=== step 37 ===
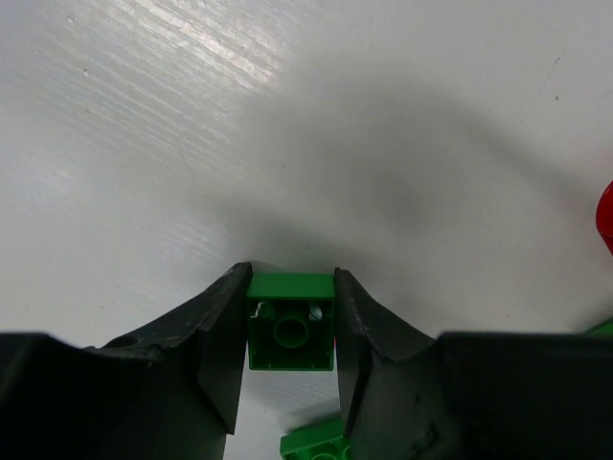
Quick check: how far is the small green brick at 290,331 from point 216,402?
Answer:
Straight-line distance, the small green brick at 290,331 to point 216,402: 0.044 m.
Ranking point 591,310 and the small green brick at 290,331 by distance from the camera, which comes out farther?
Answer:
Of point 591,310 and the small green brick at 290,331, the more distant from the viewpoint is point 591,310.
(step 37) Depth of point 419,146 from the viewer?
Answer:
Looking through the camera, point 419,146 is about 0.138 m away.
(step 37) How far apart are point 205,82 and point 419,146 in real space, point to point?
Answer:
Measured point to point, point 205,82 and point 419,146 are 0.079 m apart.
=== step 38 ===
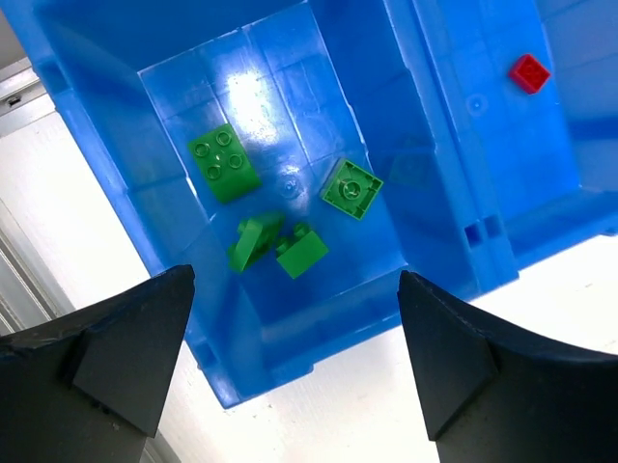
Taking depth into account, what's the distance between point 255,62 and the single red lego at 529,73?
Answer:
From point 255,62 to the single red lego at 529,73 it is 0.196 m.
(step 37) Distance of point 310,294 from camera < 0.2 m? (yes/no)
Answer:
Yes.
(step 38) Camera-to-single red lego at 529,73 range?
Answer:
From the lens, the single red lego at 529,73 is about 0.270 m away.
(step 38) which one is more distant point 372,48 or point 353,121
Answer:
Of the pair point 372,48 and point 353,121, the one farther out is point 353,121.
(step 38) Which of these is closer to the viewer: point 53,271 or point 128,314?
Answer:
For point 53,271 versus point 128,314, closer to the camera is point 128,314.
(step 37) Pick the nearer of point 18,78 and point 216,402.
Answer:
Of point 216,402 and point 18,78, the one nearer the lens is point 216,402.
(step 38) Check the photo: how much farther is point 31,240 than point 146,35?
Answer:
The range offset of point 31,240 beyond point 146,35 is 0.066 m.
